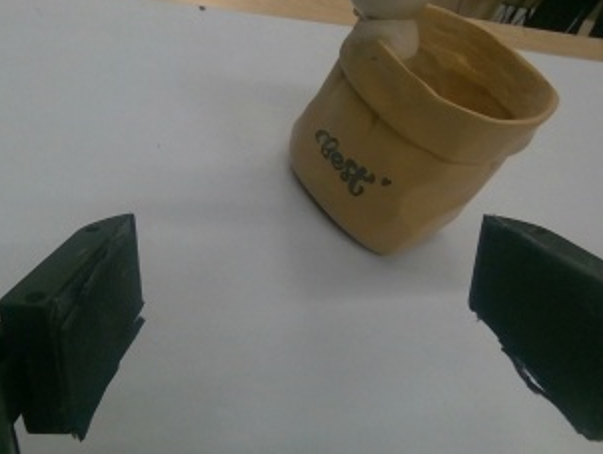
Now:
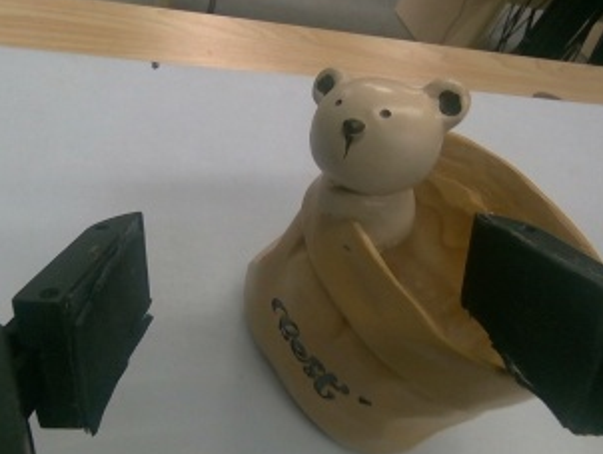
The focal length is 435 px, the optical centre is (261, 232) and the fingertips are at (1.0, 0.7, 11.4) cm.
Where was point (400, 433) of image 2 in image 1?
[415, 203]
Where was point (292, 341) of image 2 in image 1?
[332, 155]
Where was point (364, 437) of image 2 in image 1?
[386, 228]
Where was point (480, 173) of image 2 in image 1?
[464, 39]
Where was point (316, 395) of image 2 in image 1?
[349, 196]
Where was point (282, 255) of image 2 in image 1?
[324, 95]
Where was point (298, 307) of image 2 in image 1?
[337, 125]
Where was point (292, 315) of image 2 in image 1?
[333, 133]
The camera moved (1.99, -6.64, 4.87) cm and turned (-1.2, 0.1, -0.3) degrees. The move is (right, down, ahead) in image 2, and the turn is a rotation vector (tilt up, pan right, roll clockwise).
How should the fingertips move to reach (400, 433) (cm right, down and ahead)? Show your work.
Match in image 1: (415, 203)
Lens distortion: small
With the camera's turn undone = (415, 203) rotated by (1.2, -0.1, 0.3) degrees = (415, 195)
Disparity in y = 195 − 433 = -238 px
Pixels from centre = 195 − 232 = -37 px
Depth = (focal length × move down − pixels from centre × move ahead) ÷ disparity = (435 × (-6.64) − (-37) × 4.87) ÷ (-238) = (-2888.4 − (-180.19)) ÷ (-238) = -2708.21 ÷ (-238) = 11.4 cm
Right of the camera = (x − centre x) × depth ÷ focal length = (400 − 261) × 11.4 ÷ 435 = 3.6 cm
Down from the camera = (y − centre y) × depth ÷ focal length = (433 − 232) × 11.4 ÷ 435 = 5.3 cm
Offset = (right, down, depth) − fingertips = (3.6, 5.3, 11.4) − (1.0, 0.7, 11.4) = (2.6, 4.6, 0.0) cm
If I closed now, would that point be between the fingertips? no
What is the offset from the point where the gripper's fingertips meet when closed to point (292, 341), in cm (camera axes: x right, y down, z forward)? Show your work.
Match in image 1: (332, 155)
Lens distortion: small
With the camera's turn undone = (332, 155) rotated by (1.2, -0.1, 0.3) degrees = (332, 146)
Disparity in y = 146 − 341 = -195 px
Pixels from centre = 146 − 232 = -86 px
Depth = (focal length × move down − pixels from centre × move ahead) ÷ disparity = (435 × (-6.64) − (-86) × 4.87) ÷ (-195) = (-2888.4 − (-418.82)) ÷ (-195) = -2469.58 ÷ (-195) = 12.7 cm
Right of the camera = (x − centre x) × depth ÷ focal length = (292 − 261) × 12.7 ÷ 435 = 0.9 cm
Down from the camera = (y − centre y) × depth ÷ focal length = (341 − 232) × 12.7 ÷ 435 = 3.2 cm
Offset = (right, down, depth) − fingertips = (0.9, 3.2, 12.7) − (1.0, 0.7, 11.4) = (-0.1, 2.5, 1.3) cm
If I closed now, would that point be between the fingertips? no
